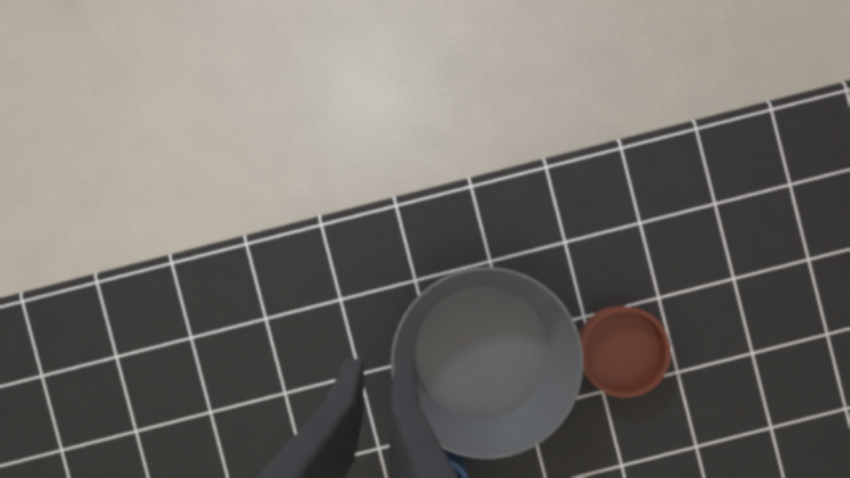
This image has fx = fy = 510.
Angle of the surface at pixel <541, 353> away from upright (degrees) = 88
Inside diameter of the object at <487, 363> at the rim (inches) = 4.9
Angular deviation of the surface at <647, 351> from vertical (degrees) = 90
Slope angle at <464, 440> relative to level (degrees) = 65
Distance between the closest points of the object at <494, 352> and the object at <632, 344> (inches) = 0.5
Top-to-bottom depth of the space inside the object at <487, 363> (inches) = 1.2
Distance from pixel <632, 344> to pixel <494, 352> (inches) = 4.0
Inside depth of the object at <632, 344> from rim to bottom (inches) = 0.3
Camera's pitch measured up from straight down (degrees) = 1
